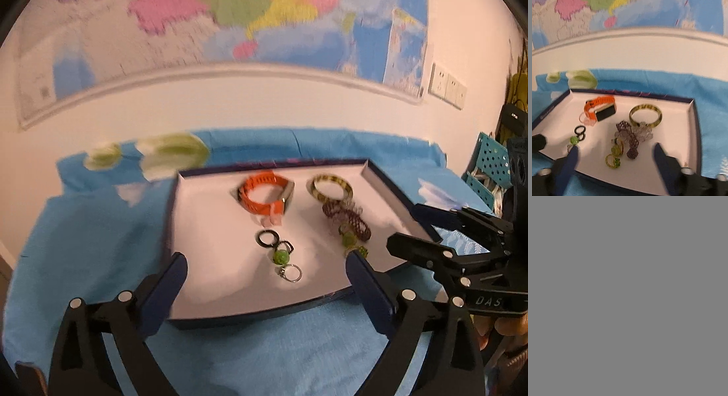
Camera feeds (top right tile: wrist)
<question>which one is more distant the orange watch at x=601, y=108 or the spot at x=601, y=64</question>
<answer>the spot at x=601, y=64</answer>
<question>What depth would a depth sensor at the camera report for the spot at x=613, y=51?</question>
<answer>333 millimetres</answer>
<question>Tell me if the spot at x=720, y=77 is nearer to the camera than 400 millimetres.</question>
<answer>yes</answer>
